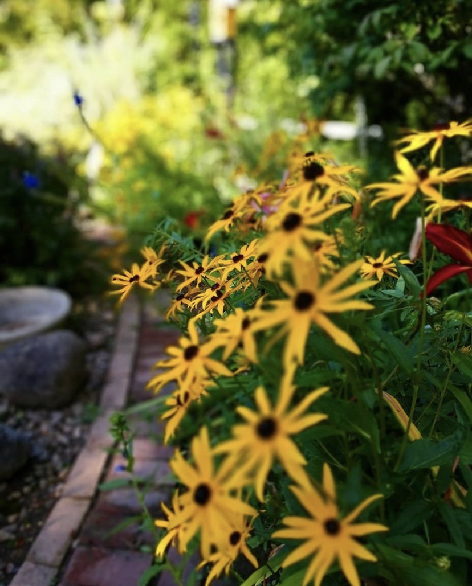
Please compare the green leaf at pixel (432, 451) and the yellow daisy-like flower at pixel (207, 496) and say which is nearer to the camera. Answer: The yellow daisy-like flower.
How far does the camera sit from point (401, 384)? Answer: About 32.8 inches.
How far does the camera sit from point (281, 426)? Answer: About 23.7 inches.
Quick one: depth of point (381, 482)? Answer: About 28.4 inches.
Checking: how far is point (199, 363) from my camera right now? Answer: About 26.6 inches.
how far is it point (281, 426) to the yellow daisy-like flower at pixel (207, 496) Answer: About 3.2 inches.
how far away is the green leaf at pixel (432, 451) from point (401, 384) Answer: About 4.1 inches.
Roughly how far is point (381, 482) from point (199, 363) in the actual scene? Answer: About 7.4 inches.
